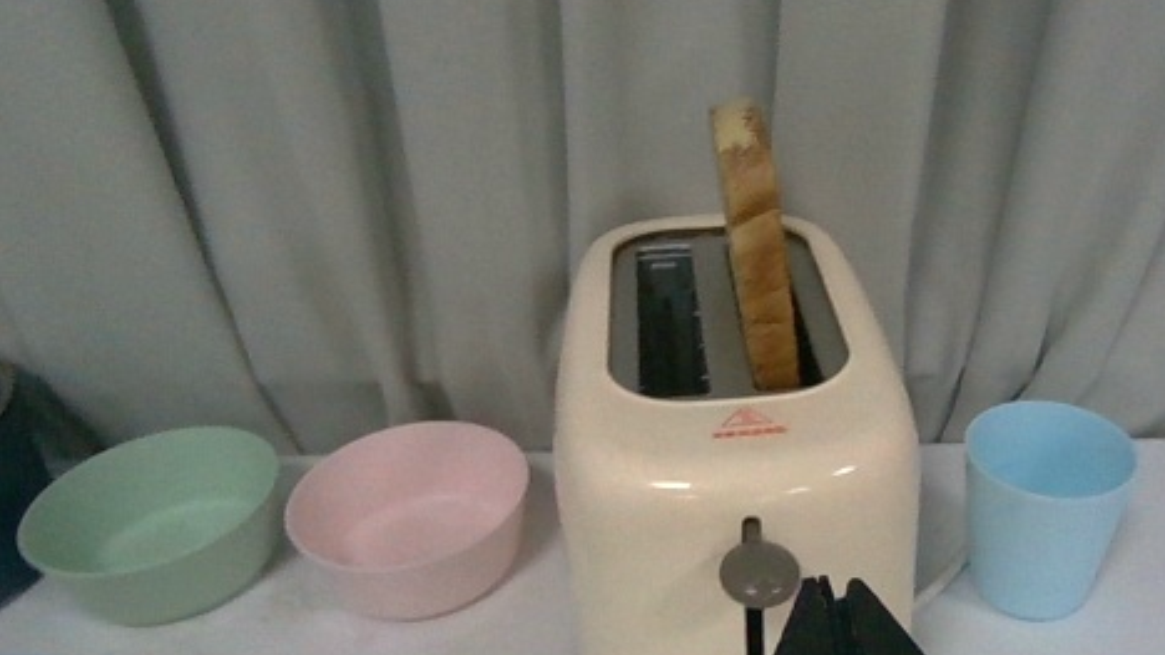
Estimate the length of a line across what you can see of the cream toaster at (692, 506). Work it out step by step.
Physical size ≈ 12.2 cm
Endpoints: (558, 506), (917, 506)
Apparent size = 917 - 558 = 359 px
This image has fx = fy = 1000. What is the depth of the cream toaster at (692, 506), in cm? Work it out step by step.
Depth = focal length × physical size / apparent size = 1000 × 12.2 / 359 = 34.0 cm
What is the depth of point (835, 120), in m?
0.442
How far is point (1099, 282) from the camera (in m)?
0.504
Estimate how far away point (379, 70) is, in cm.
44.8
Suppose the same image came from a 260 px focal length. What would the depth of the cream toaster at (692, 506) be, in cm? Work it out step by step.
Depth = focal length × physical size / apparent size = 260 × 12.2 / 359 = 8.8 cm
